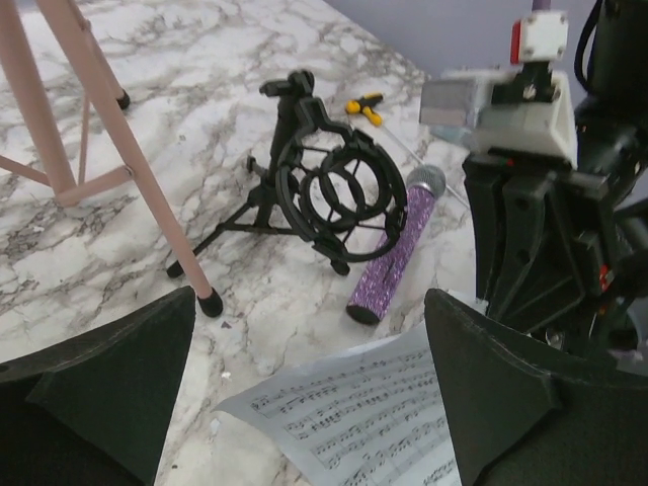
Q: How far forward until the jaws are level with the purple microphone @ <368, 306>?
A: 12.1 centimetres
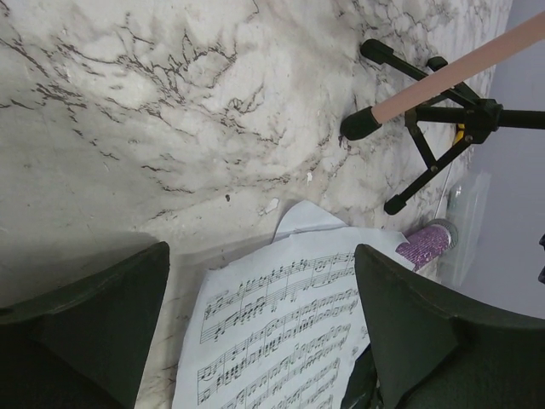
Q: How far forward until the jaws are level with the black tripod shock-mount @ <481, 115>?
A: 15.2 centimetres
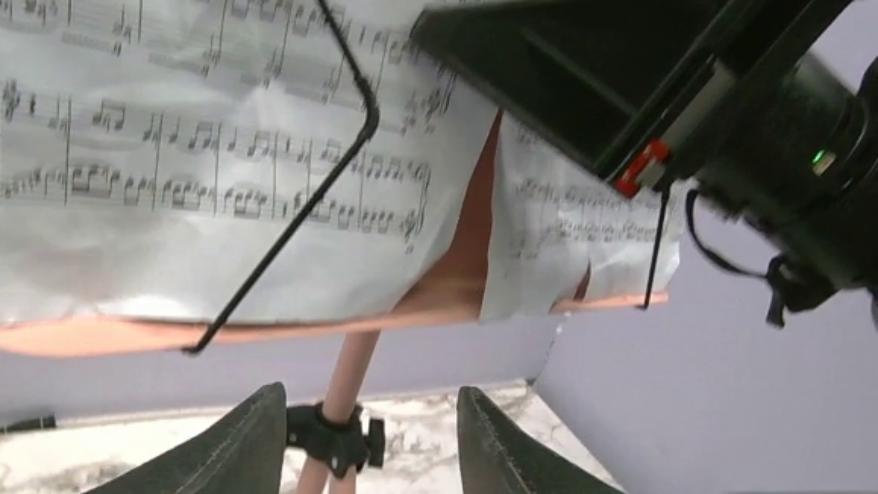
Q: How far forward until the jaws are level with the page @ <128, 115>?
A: 6.7 centimetres
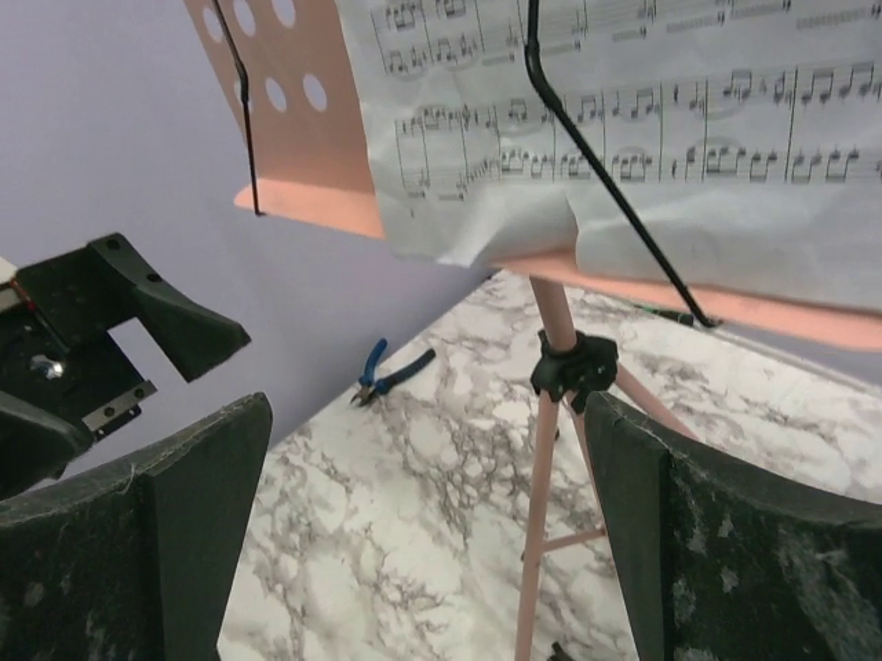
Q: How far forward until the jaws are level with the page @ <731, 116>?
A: 6.1 centimetres
